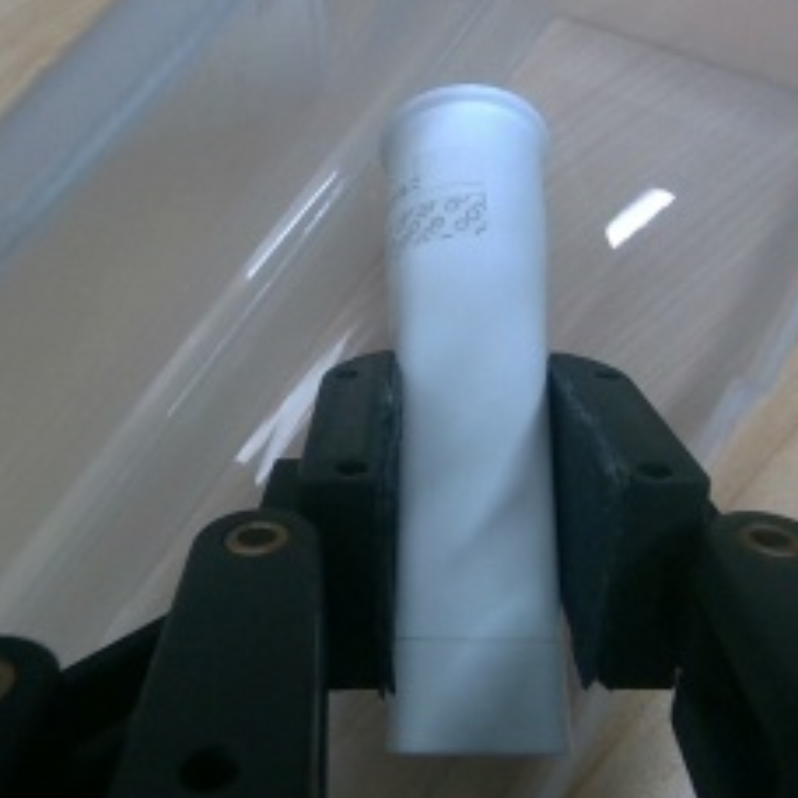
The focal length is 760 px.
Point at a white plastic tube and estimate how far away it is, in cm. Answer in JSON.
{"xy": [477, 659], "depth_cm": 8.5}
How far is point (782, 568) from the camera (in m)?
0.067
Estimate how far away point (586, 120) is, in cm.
14.6
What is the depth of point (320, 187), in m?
0.147
